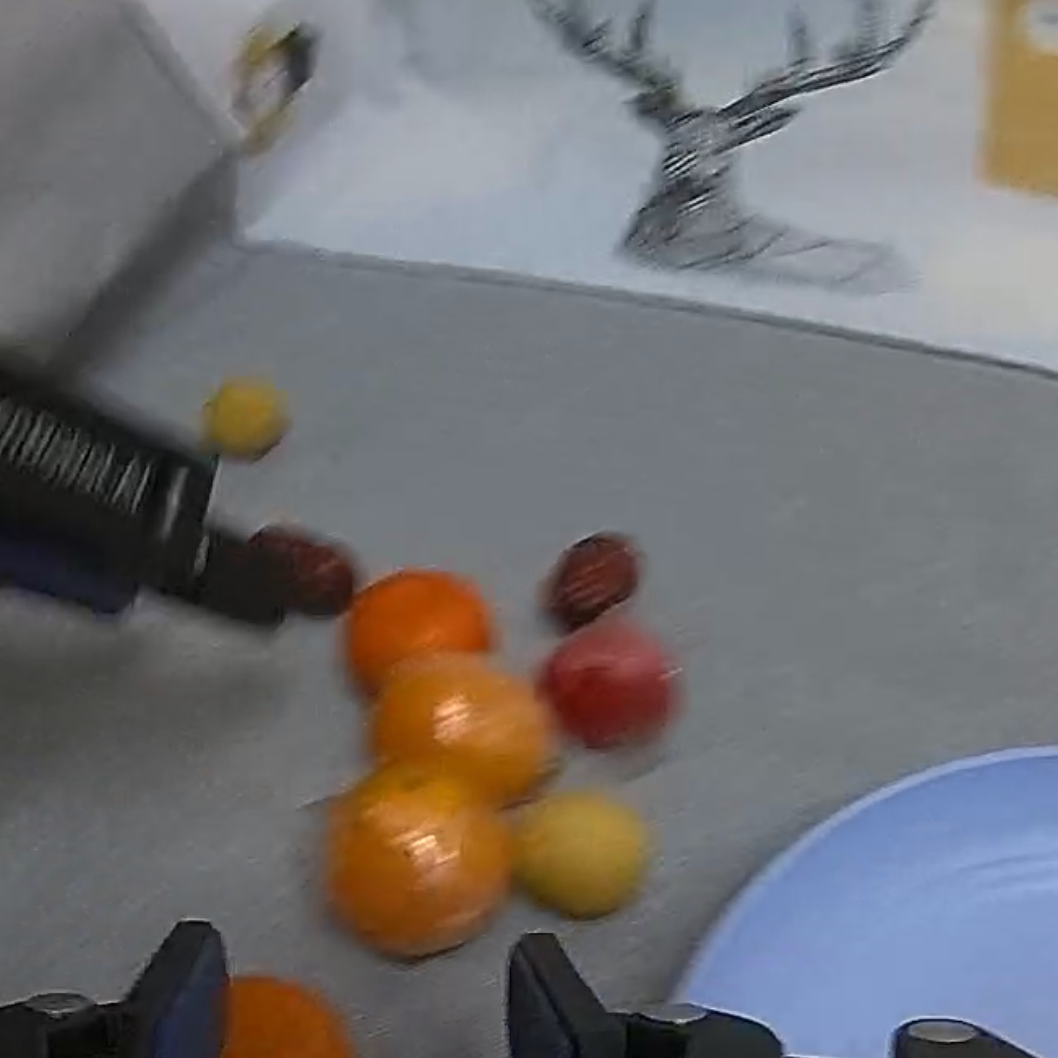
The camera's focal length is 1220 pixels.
**Question:** Before I do anything, I need to know how wide the yellow fruit seen at (581, 847) is.
A. 6mm B. 28mm C. 13mm
**Answer:** B

